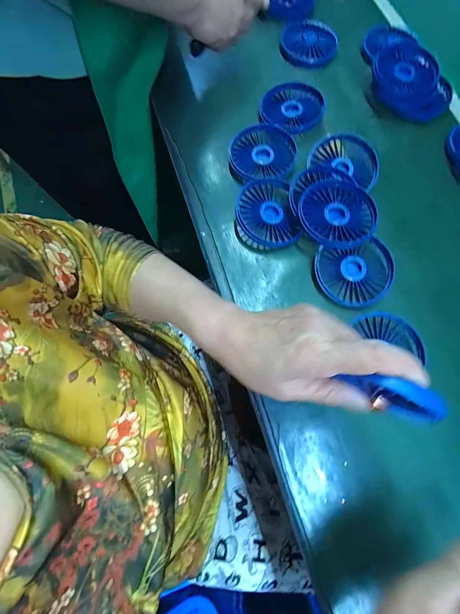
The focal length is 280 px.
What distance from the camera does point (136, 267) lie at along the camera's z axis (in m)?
0.272

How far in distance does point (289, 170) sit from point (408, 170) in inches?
6.55

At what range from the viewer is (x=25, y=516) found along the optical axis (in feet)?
0.504

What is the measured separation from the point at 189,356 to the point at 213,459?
0.151m

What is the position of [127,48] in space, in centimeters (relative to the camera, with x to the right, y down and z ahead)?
(-13.2, -33.2, 36.5)

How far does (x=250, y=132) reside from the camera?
382 mm

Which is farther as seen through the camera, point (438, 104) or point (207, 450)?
point (438, 104)

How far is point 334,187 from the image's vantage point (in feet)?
1.105

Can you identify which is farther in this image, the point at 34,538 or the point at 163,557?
the point at 163,557

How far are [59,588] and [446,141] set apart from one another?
0.610m

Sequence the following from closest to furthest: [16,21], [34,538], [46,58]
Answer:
[34,538]
[16,21]
[46,58]

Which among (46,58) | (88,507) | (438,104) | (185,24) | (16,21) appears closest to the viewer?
(88,507)

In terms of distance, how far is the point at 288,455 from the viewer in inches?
11.01

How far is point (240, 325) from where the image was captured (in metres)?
0.217

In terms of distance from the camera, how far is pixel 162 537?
217 mm

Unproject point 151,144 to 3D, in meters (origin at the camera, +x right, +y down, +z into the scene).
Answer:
(-0.133, -0.275, 0.480)

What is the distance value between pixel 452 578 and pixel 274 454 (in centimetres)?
14.4

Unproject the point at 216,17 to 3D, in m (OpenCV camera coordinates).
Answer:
(-0.017, -0.358, 0.351)

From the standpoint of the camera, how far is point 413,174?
1.255ft

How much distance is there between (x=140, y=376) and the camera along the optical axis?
0.796ft

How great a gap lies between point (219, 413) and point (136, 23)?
530 millimetres

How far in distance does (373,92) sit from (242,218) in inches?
10.98

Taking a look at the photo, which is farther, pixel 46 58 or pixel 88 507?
pixel 46 58
